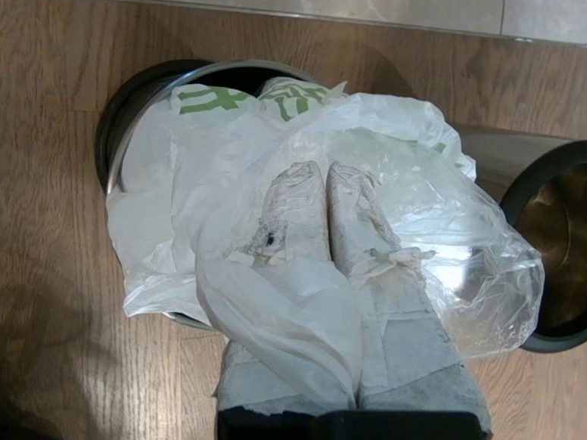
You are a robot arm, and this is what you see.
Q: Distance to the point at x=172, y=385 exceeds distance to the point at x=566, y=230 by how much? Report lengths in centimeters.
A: 14.4 cm.
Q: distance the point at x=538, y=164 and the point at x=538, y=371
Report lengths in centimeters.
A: 65.9 cm.
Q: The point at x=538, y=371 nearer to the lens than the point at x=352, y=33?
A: No.
